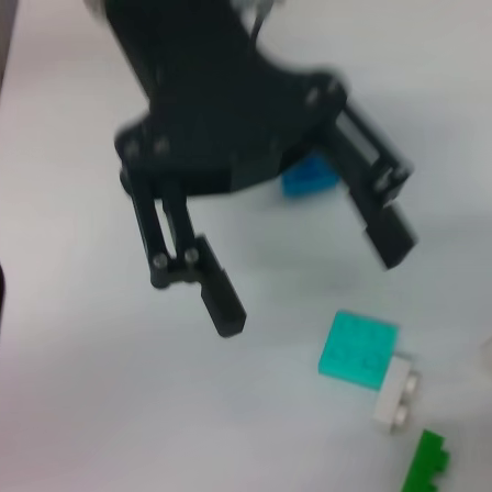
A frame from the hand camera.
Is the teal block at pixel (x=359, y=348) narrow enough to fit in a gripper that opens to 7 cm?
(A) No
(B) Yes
B
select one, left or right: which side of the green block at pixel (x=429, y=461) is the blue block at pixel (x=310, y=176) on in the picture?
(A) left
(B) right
A
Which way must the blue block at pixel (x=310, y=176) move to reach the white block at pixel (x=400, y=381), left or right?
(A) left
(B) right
B
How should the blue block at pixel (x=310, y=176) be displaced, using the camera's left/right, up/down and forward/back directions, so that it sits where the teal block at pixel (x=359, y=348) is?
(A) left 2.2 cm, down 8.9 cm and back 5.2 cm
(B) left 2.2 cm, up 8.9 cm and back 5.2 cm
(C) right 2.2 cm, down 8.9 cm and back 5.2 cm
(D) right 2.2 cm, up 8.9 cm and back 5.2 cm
C
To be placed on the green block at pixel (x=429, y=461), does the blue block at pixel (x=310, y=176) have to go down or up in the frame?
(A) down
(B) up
A
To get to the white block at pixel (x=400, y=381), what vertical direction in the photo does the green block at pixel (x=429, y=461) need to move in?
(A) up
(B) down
A
